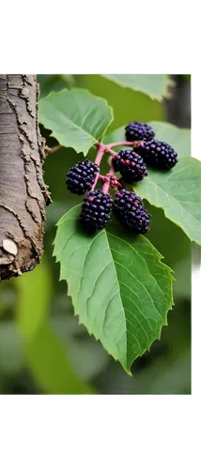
(1) Can you tell me which is farther away, pixel (148, 100) or the pink stem located at (98, 162)?
A: the pink stem located at (98, 162)
B: pixel (148, 100)
Solution: B: pixel (148, 100)
(2) Straight-line distance, the green leaf located at (114, 286) to the cluster of mulberries located at (129, 174)?
A: 10 cm
B: 6 cm
Solution: B: 6 cm
(3) Distance of the green leaf located at (114, 286) from the lens?
A: 29 cm
B: 43 cm
C: 19 cm
Solution: B: 43 cm
(4) How far does the cluster of mulberries located at (129, 174) lie from the point of view of this shot?
A: 24 cm
B: 43 cm
Solution: B: 43 cm
(5) Is the camera more than 80 cm away from the ripe purple mulberry located at (131, 212)?
A: Yes
B: No
Solution: B: No
